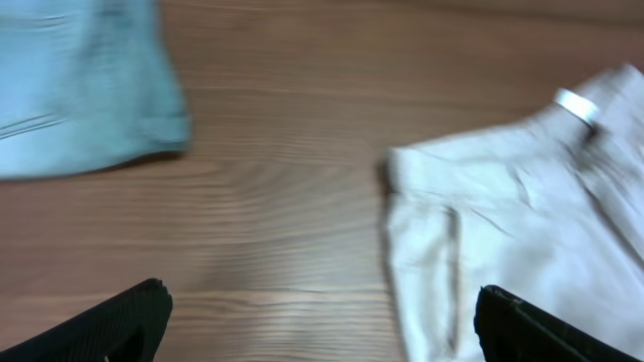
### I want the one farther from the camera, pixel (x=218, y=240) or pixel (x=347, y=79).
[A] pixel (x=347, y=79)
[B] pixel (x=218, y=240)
[A] pixel (x=347, y=79)

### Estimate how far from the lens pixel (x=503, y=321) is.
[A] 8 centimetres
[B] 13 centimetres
[A] 8 centimetres

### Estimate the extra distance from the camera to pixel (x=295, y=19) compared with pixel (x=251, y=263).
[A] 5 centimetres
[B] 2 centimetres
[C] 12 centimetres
[C] 12 centimetres

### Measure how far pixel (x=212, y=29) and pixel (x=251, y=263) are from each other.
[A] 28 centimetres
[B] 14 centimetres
[A] 28 centimetres

